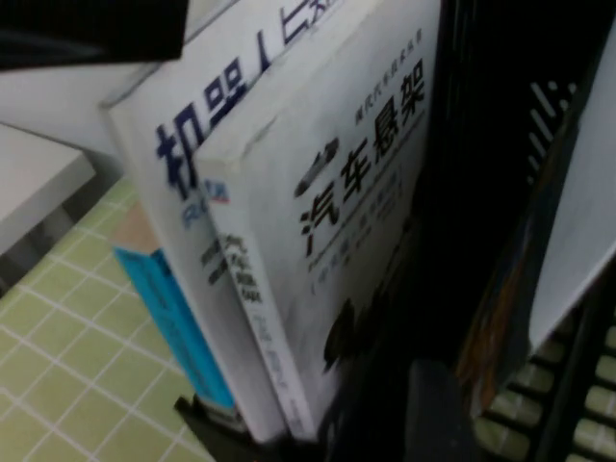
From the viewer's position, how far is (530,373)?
1.108 ft

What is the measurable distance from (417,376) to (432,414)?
1.4 cm

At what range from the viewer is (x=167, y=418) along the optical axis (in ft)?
1.214

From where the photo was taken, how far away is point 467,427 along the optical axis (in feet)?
0.283

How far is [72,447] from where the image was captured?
1.225 feet

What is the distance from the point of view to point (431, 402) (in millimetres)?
93

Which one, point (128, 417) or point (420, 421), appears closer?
point (420, 421)

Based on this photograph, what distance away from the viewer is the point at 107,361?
16.21 inches

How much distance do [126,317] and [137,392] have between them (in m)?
0.067

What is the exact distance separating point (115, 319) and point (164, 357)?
0.060m

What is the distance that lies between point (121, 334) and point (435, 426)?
373 millimetres

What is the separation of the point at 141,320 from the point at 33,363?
0.277ft

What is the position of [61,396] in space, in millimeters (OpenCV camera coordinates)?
(-164, 109, 403)

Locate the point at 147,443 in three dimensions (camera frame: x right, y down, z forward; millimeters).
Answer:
(-94, 127, 362)

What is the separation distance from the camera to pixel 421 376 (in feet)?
0.339

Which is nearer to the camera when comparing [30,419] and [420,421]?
[420,421]

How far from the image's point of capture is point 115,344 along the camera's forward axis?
0.421 m

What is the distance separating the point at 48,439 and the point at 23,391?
50 millimetres

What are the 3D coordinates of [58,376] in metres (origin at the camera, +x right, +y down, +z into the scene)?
(-0.171, 0.098, 0.414)

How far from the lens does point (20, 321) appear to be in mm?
459
